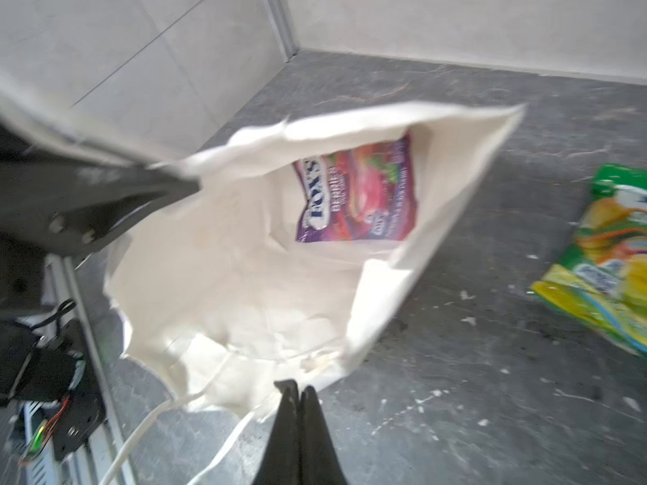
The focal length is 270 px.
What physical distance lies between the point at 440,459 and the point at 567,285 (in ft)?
0.579

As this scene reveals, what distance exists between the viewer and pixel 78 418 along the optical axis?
330 millimetres

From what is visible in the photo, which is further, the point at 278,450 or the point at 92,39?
the point at 92,39

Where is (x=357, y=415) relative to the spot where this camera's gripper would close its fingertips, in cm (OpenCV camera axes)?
(4.0, 10.4, 16.8)

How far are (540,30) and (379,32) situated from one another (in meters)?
0.270

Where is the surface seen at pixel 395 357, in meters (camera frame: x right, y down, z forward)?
(0.071, 0.108, 0.278)

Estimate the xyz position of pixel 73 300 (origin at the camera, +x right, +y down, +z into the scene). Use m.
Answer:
(-0.463, 0.100, 0.465)

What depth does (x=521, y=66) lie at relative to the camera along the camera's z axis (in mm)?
429

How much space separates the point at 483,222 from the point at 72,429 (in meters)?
0.562

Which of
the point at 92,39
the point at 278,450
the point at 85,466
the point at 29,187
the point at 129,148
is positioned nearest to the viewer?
the point at 278,450

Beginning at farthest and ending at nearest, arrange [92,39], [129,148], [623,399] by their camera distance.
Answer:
[92,39], [623,399], [129,148]

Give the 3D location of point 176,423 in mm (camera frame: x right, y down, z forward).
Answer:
(-172, 198, 303)

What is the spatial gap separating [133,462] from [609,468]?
1.430ft

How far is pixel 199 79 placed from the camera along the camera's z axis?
615 mm

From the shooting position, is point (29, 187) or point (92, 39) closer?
point (29, 187)

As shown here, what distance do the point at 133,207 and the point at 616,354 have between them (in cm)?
36.2

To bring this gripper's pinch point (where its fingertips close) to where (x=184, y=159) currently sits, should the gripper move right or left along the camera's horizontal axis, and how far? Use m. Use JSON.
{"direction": "left", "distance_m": 0.055}

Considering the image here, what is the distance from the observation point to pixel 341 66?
1.927 ft

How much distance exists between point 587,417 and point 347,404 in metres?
0.184

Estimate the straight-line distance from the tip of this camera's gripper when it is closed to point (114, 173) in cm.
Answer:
11.2

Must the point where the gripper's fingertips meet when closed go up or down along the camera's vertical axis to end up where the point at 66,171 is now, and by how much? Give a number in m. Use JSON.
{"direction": "up", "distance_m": 0.077}

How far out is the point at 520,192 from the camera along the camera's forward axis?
33.0 cm

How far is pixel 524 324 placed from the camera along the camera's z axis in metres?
0.265

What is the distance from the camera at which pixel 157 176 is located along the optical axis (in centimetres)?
11.8

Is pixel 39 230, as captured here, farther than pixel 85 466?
No

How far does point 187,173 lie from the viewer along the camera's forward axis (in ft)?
0.413

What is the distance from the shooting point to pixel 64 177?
0.321 ft
